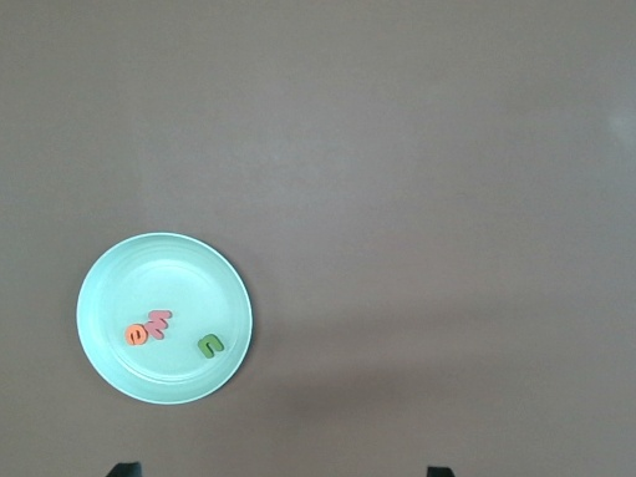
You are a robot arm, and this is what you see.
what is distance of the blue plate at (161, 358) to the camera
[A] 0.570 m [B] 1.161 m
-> [A] 0.570 m
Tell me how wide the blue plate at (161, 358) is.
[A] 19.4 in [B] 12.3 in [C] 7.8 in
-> [C] 7.8 in
